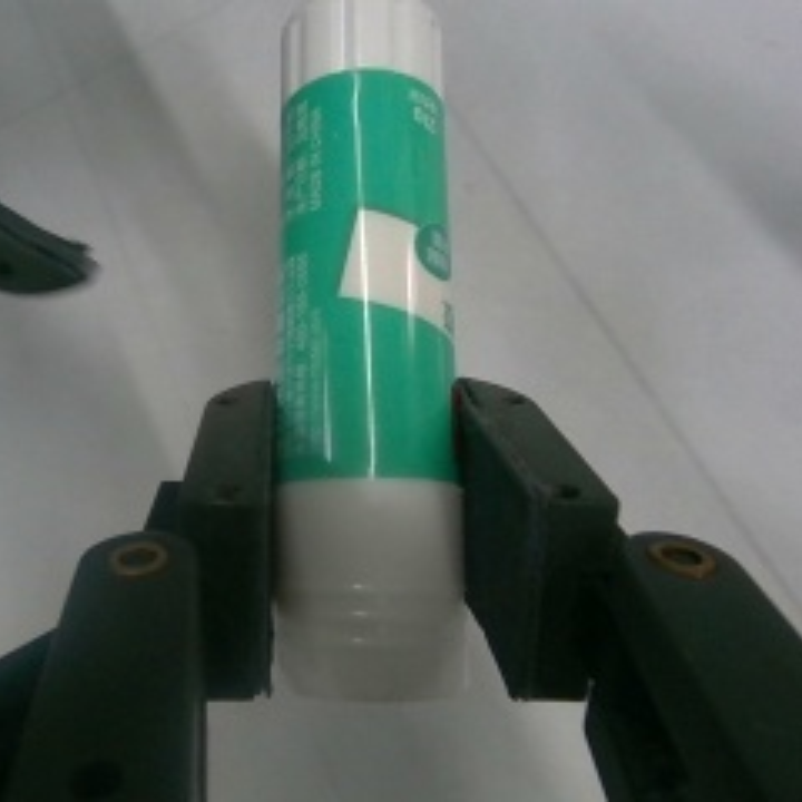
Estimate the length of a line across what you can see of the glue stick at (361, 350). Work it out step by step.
Real size ≈ 2.0 cm
Endpoints: (279, 350), (452, 350)
Apparent size = 452 − 279 = 173 px
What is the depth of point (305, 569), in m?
0.075
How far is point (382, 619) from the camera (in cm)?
7.3
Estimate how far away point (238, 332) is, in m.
0.176
